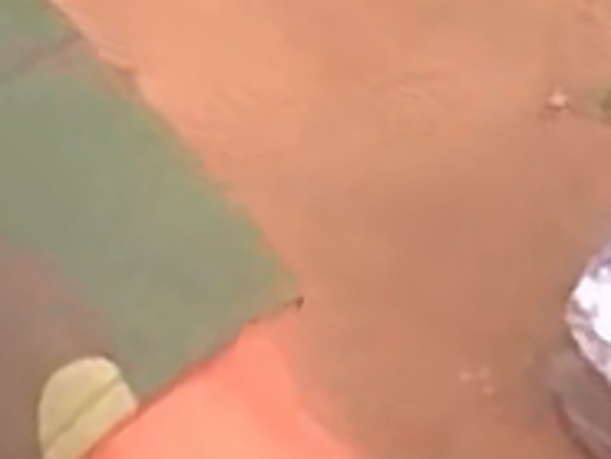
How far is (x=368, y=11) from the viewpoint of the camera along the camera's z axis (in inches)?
43.71

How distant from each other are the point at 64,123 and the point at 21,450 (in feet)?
0.181

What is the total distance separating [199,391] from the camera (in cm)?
32.3

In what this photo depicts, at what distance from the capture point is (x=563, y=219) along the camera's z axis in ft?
3.256

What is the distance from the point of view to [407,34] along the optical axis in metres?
1.096

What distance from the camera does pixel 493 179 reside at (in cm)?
102.8

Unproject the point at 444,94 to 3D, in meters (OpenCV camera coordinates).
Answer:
(0.076, -0.074, 1.070)

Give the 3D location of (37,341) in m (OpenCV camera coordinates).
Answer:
(-0.043, 0.018, 0.316)

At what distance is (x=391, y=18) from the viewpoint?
1.103 m

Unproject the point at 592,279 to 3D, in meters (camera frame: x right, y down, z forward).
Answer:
(0.130, 0.022, 0.884)

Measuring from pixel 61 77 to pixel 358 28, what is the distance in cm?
78.0

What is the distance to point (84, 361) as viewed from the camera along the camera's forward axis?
31.5 centimetres

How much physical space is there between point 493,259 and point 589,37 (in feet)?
0.480

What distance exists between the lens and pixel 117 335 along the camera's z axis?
0.319 m

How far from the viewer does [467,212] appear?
102.1cm

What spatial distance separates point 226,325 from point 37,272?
33mm

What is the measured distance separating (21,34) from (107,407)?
6.7 centimetres
